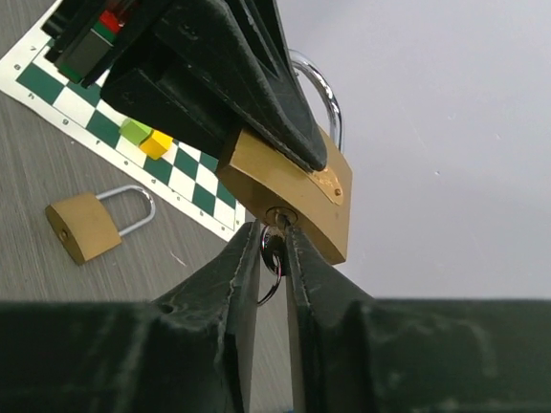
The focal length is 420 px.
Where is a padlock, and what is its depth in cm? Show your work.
Pixel: (85, 228)
Endpoints: (92, 193), (117, 243)
Span in pixels = √((117 − 92)² + (243 − 193)²) = 56 px
Actual span ≈ 5.2 cm
Depth = focal length × actual span / span in pixels = 420 × 5.2 / 56 = 39.0 cm
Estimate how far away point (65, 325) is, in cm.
3.3
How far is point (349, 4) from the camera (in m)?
0.732
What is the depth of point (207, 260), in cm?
48.3
